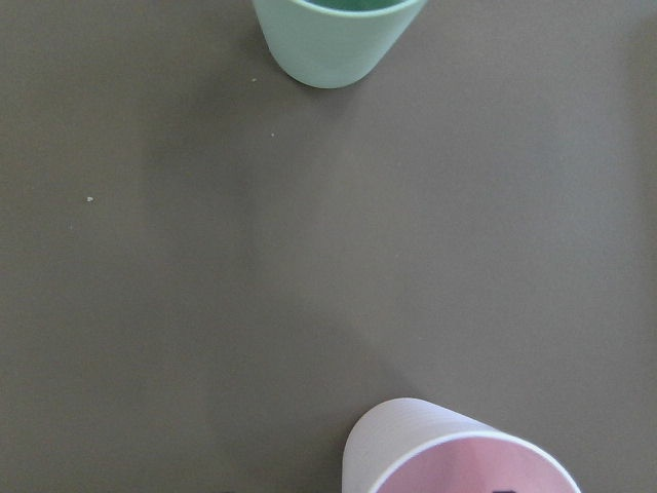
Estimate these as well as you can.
* **true distance the spot at (128, 31) to the spot at (630, 357) (millimeters):** 288
* **distance the spot at (562, 380) to the spot at (453, 205) (millimeters):** 100
* **the spot at (128, 31) camera depth (millimeters):** 221
* **the spot at (562, 380) range from camera (millimeters):** 231
